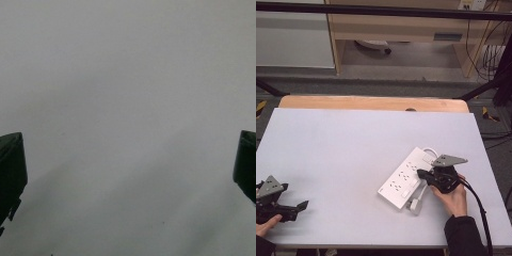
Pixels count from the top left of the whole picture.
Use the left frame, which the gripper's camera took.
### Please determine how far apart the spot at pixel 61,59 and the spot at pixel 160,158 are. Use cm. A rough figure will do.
10 centimeters.

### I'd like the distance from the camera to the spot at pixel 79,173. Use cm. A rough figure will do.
12 centimeters.

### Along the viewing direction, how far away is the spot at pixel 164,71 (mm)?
172 millimeters.

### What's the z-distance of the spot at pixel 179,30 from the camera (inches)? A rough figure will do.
8 inches.

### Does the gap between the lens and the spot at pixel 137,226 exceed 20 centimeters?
No.

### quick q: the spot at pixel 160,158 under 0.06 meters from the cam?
No.

